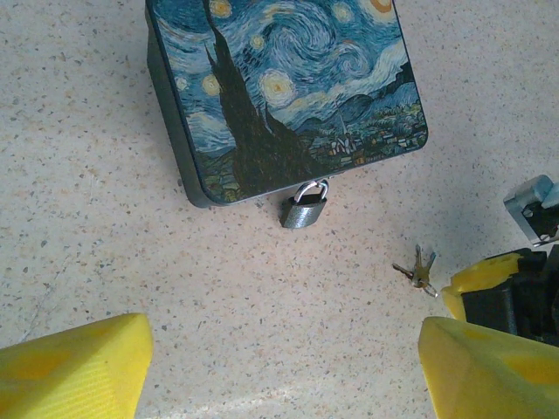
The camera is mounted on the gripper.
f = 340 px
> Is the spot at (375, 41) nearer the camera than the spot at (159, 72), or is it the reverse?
spot at (159, 72)
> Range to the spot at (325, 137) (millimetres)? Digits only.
215
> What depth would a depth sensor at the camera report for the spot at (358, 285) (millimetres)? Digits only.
306
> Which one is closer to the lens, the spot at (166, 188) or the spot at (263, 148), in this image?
spot at (263, 148)
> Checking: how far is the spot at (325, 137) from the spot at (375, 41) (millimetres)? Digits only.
82
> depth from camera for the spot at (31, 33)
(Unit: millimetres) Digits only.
223
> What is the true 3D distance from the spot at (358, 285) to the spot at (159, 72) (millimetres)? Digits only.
232
